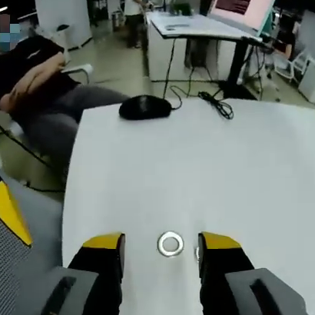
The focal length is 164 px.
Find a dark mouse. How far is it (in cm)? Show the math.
Location: (144, 107)
Edges: (119, 109), (171, 105)
Size in the image = √((171 - 119)² + (109 - 105)²) = 52 px
Physical size ≈ 11.3 cm
Distance from the camera = focal length × physical size / size in the image = 164 × 11.3 / 52 = 35.6 cm
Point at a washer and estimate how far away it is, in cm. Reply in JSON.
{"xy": [170, 244], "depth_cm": 20.2}
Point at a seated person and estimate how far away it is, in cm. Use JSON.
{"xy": [29, 78], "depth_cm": 54.7}
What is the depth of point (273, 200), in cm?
23.0
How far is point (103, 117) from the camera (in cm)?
34.8
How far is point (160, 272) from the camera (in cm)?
18.1
